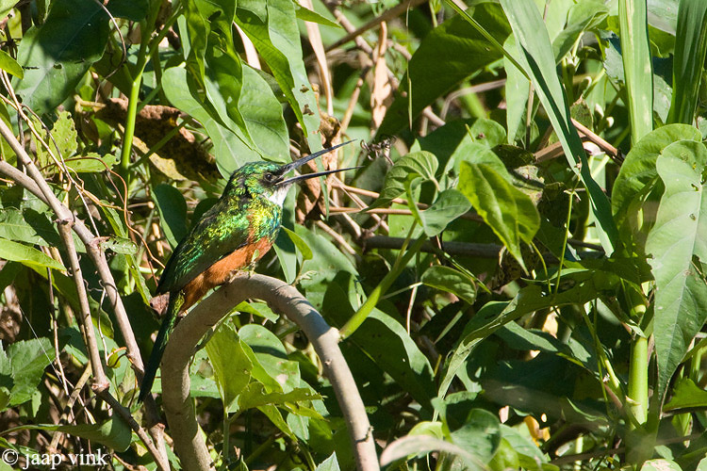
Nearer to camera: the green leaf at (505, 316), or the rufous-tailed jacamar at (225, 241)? the green leaf
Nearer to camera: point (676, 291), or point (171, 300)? point (676, 291)
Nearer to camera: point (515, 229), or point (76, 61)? point (515, 229)
